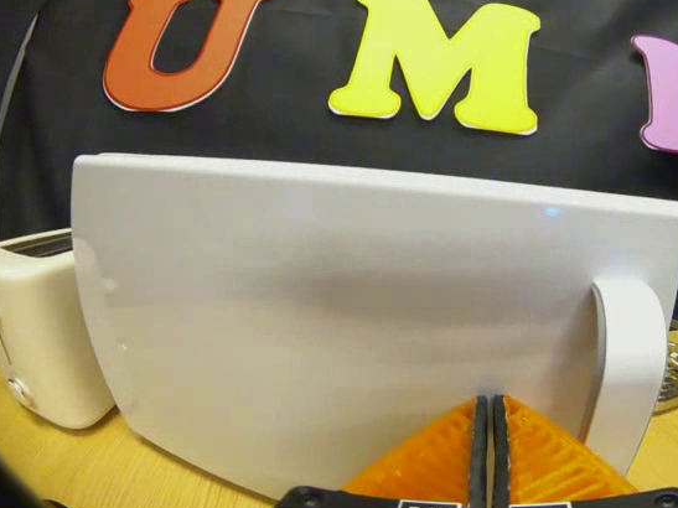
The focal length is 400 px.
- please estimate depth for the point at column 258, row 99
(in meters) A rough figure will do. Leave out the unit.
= 0.57
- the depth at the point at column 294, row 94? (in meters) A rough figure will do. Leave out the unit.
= 0.57
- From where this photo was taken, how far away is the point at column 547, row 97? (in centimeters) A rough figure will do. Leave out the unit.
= 53
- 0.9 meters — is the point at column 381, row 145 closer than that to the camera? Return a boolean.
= True
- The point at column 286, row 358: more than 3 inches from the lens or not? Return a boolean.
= True
